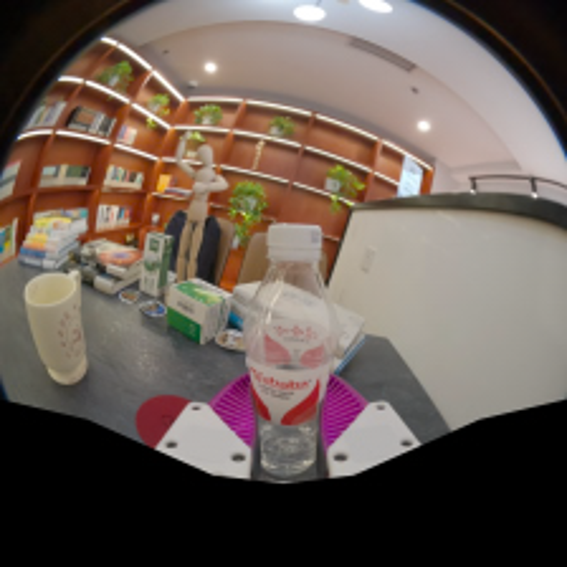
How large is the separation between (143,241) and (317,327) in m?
2.75

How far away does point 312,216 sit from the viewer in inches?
90.57

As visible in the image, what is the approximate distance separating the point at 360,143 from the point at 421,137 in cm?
75.9

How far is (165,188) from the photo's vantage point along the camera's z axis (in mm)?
2051

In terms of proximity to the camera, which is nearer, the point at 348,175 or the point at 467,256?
the point at 467,256

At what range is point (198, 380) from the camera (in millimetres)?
263

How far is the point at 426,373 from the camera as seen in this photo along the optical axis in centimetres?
37.4

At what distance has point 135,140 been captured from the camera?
1.55 metres

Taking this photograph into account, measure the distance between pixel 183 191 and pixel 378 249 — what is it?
2182mm

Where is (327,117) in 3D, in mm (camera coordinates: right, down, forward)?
(468, -1770, 1847)

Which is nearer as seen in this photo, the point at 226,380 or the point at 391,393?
the point at 226,380

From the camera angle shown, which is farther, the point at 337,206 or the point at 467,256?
the point at 337,206

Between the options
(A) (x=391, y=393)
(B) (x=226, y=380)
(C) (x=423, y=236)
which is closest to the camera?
(B) (x=226, y=380)

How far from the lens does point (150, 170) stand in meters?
2.07

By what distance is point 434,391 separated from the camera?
32.9 cm

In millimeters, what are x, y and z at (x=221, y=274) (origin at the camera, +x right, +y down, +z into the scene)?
(-309, -40, 1063)

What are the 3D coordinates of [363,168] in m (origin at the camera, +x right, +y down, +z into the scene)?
(0.831, -1.204, 2.003)

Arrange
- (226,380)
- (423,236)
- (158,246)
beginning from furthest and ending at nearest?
(423,236), (158,246), (226,380)

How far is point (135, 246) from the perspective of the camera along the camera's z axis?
223.5cm

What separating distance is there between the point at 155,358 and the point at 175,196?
2372 mm

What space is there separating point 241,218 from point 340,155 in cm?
123.5

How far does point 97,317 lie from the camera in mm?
279

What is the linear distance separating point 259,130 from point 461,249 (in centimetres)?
241.4
